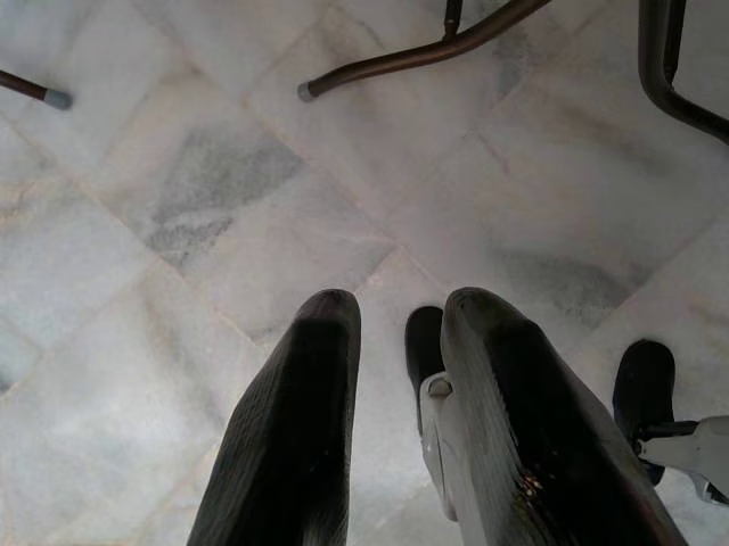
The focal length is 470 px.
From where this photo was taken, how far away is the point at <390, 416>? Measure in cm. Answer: 63.9
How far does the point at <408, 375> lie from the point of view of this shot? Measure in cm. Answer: 64.0
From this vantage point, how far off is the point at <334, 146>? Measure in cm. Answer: 66.2
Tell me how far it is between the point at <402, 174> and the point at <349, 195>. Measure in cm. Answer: 8.1
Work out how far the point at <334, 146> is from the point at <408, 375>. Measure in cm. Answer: 34.1
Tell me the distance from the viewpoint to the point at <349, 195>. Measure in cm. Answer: 65.7
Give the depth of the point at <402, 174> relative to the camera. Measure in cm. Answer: 65.2
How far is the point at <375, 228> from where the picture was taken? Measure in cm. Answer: 65.3
